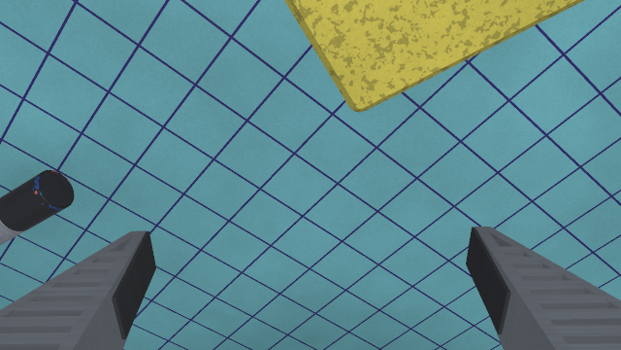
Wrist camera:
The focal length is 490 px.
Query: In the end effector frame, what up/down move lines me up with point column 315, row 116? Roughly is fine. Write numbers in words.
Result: up four centimetres
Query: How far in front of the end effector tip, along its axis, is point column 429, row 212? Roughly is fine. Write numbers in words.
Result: two centimetres
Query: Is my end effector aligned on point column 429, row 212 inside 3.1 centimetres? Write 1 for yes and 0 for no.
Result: 0
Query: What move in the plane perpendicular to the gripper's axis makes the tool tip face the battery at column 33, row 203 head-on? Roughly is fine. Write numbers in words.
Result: left nine centimetres, up one centimetre
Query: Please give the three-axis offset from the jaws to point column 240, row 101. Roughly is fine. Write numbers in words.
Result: left two centimetres, up four centimetres, forward two centimetres
